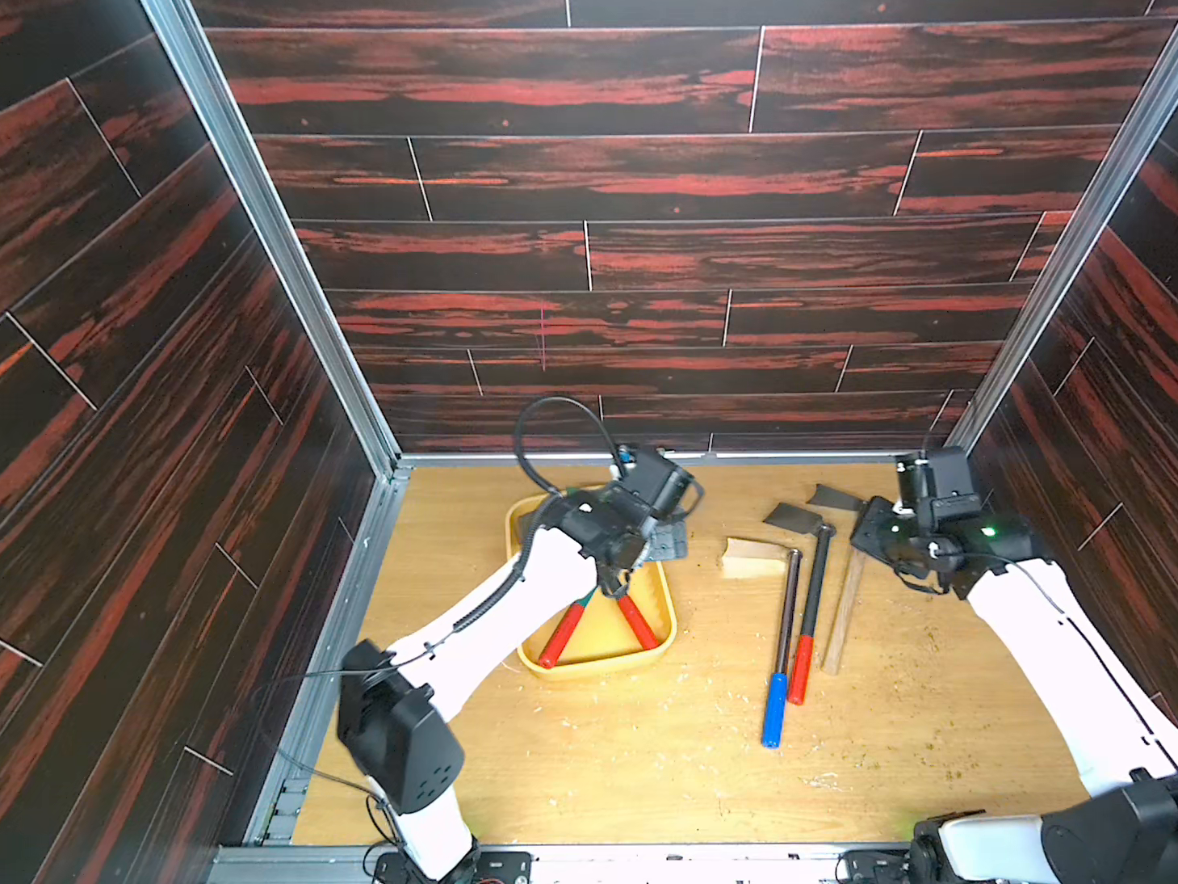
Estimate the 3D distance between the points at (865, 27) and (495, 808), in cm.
109.3
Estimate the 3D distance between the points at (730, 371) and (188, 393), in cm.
80.6
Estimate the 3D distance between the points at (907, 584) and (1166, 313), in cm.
51.4
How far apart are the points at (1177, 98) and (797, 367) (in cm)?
57.5
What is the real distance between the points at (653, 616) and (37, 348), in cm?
80.2
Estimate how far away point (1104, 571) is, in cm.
84.7
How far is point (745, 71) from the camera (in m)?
0.726
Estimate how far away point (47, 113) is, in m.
0.558
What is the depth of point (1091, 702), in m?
0.438
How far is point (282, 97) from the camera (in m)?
0.763
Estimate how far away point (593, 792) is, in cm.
83.2
